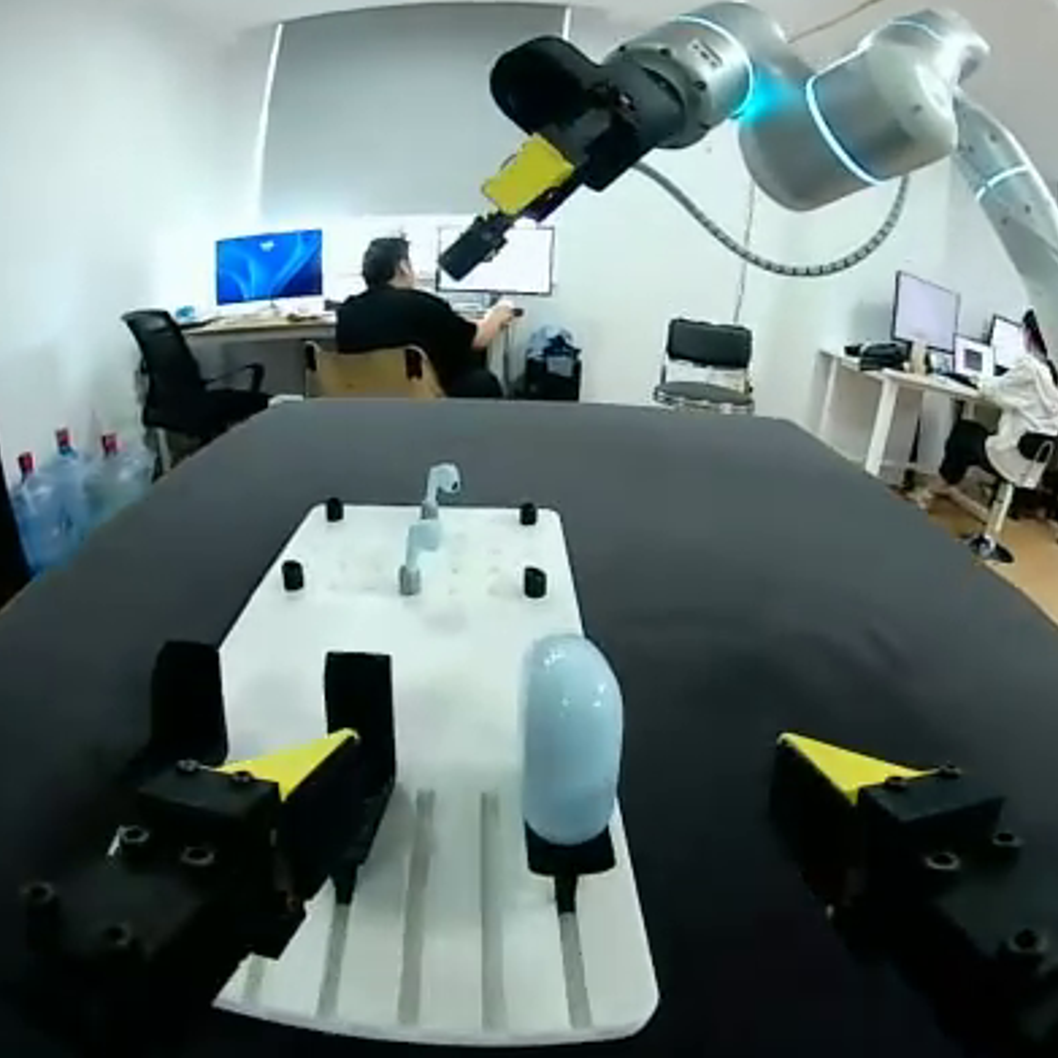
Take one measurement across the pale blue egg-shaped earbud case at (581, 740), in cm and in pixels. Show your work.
Actual size ≈ 2.2 cm
Edge pixels: (523, 740), (621, 740)
Size in the image = 621 − 523 = 98 px
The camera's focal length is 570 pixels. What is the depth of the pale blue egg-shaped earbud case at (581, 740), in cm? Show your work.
Depth = focal length × actual size ÷ size in the image = 570 × 2.2 ÷ 98 = 12.8 cm
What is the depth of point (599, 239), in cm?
251.7
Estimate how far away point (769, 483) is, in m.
0.473
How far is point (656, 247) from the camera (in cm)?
253.7
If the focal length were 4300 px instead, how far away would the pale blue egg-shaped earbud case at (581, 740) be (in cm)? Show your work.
Depth = focal length × actual size ÷ size in the image = 4300 × 2.2 ÷ 98 = 96.5 cm
